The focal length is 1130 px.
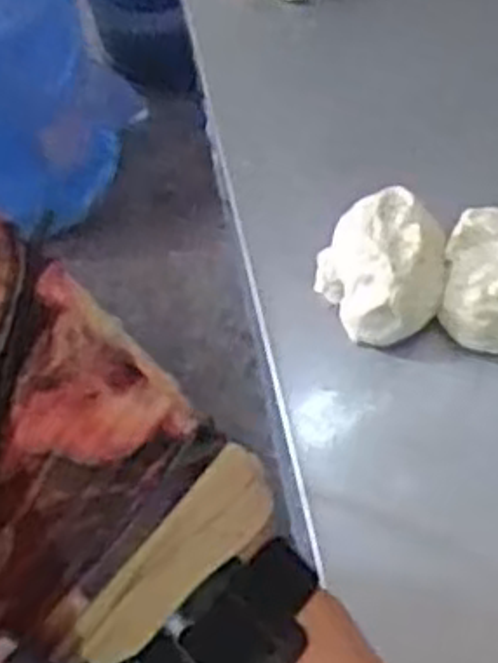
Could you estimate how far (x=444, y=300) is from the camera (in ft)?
1.783

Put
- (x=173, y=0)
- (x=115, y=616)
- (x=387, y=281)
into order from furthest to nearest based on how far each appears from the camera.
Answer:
(x=173, y=0) → (x=387, y=281) → (x=115, y=616)

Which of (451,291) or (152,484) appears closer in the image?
(152,484)

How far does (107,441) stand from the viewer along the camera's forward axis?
1.124 ft

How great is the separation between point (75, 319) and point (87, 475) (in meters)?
0.051

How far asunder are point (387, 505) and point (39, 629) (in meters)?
0.216

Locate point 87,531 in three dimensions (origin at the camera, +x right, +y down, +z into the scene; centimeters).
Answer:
(-4.6, 5.7, 33.7)

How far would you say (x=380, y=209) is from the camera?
559 millimetres

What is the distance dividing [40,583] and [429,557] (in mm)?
219

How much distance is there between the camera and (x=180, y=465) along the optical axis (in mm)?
346

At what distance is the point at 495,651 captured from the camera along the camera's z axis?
19.21 inches

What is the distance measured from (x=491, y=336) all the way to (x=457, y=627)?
0.136 metres

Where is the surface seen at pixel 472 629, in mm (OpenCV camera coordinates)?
(96, 127, 492)

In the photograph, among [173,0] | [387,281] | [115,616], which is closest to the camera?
[115,616]

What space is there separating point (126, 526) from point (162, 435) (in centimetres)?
2.9

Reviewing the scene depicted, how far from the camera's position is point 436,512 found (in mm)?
509

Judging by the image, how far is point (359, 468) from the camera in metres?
0.524

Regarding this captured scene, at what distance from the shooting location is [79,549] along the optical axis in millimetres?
336

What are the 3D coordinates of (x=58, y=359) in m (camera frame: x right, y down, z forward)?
(-0.057, 0.008, 0.349)

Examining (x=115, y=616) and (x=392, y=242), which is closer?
(x=115, y=616)

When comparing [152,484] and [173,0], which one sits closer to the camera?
[152,484]

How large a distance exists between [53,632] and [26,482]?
0.043 metres

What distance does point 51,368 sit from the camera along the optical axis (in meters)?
0.345
